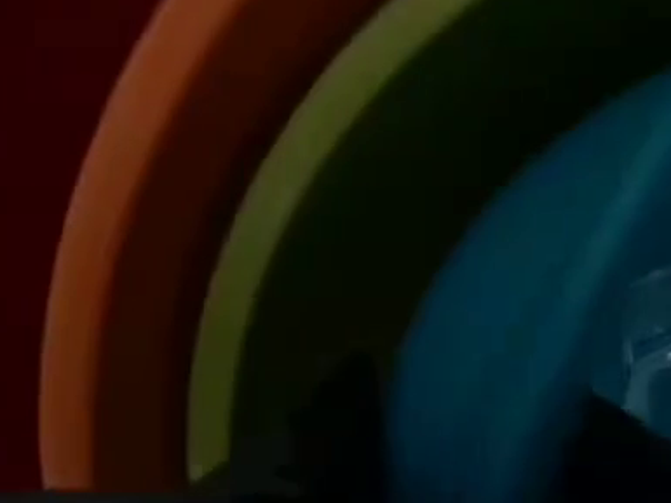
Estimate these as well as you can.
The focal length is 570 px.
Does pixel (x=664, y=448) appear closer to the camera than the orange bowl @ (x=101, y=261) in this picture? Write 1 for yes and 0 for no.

1

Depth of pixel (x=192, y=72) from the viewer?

around 0.078 m

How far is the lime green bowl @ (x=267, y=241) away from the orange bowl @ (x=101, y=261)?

around 0.023 m

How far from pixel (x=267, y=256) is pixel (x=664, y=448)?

around 0.061 m

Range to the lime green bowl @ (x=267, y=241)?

around 0.089 m

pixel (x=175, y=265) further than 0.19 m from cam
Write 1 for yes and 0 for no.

0

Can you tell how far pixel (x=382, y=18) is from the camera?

around 0.080 m

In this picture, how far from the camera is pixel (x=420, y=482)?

around 0.075 m

